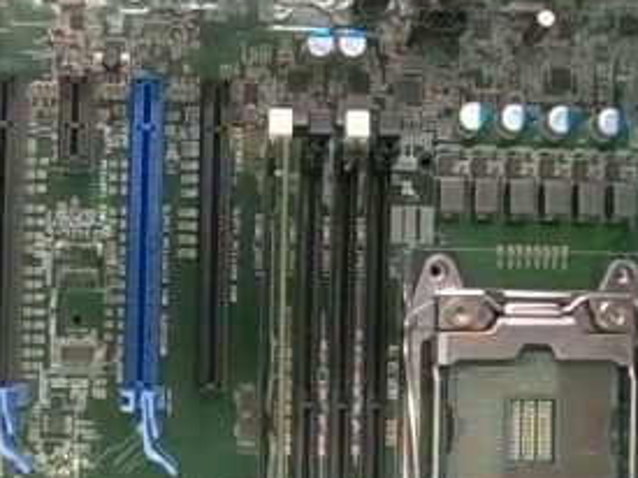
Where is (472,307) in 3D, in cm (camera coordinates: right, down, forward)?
(4.5, 2.0, 27.2)

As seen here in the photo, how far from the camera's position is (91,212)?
0.27 meters

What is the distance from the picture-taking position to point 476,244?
280 mm

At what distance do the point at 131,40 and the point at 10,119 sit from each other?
4.3cm

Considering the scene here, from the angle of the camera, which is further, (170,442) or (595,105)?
(595,105)

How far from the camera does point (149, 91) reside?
267mm

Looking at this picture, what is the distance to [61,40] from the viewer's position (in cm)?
27.4

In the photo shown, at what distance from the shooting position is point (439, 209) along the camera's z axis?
10.89 inches

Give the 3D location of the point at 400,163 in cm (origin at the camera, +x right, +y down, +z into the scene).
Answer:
(2.4, -2.2, 28.0)

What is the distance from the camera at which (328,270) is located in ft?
0.90

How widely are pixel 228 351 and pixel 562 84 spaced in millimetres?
130

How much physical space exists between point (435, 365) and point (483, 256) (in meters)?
0.04

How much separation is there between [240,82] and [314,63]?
0.075ft

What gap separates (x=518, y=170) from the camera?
0.28 m

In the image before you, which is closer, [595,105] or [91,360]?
[91,360]

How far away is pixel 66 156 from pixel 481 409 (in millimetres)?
143

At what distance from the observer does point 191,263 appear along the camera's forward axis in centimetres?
27.1

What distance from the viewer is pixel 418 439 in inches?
10.63

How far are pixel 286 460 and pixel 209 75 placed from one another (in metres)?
0.12

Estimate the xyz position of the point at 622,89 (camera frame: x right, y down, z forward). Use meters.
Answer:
(0.092, -0.045, 0.290)
